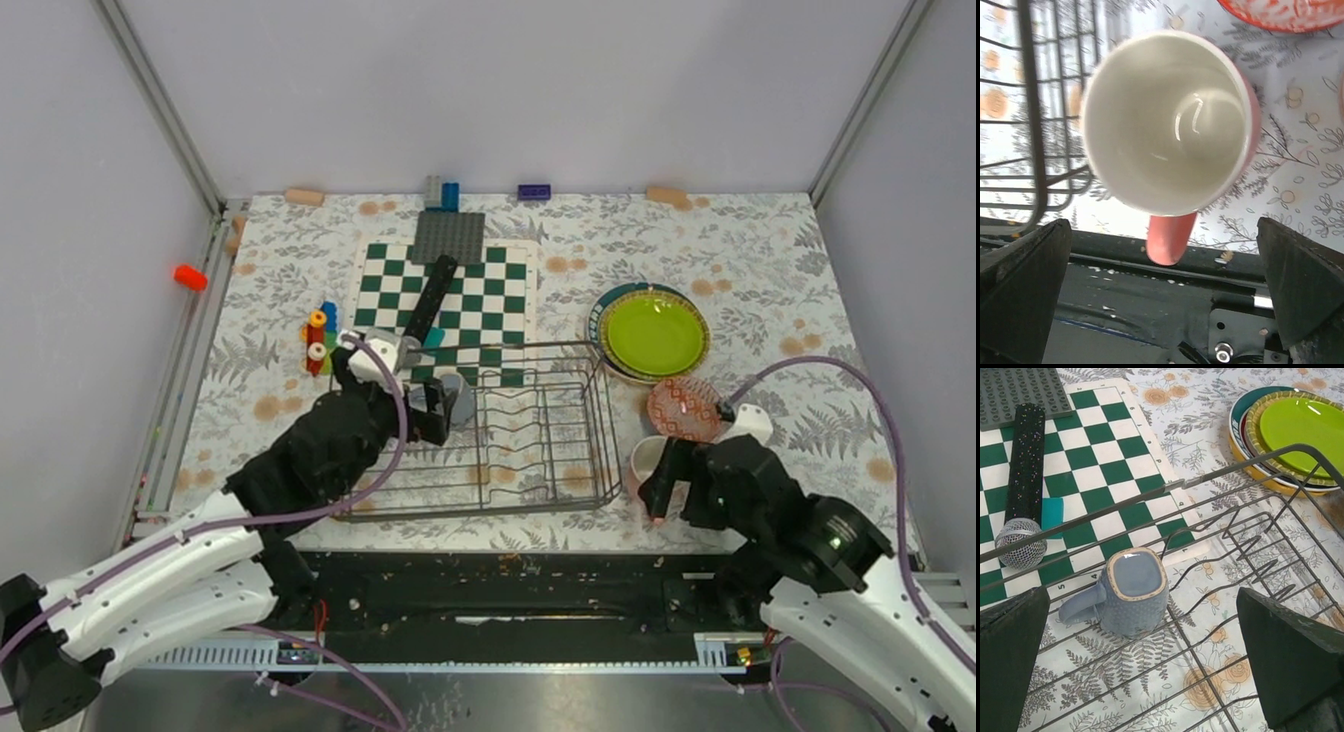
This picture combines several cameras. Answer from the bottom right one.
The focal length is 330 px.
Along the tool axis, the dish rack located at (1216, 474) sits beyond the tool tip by 17.8 cm.
